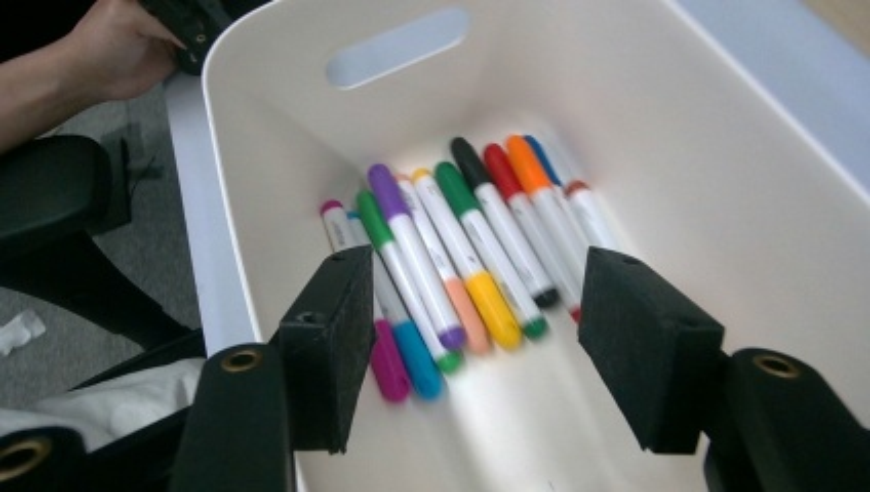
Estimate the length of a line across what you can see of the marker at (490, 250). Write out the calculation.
True size ~ 12.7 cm
Edges: (440, 165), (540, 335)
Size in pixels = sqrt((540 - 440)**2 + (335 - 165)**2) = 197 px
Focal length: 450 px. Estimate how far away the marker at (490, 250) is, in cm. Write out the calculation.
Distance from the camera = focal length * true size / size in pixels = 450 * 12.7 / 197 = 29.0 cm
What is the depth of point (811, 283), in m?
0.158
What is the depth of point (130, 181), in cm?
125.5
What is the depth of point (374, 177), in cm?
29.6
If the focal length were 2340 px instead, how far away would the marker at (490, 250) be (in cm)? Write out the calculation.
Distance from the camera = focal length * true size / size in pixels = 2340 * 12.7 / 197 = 150.9 cm
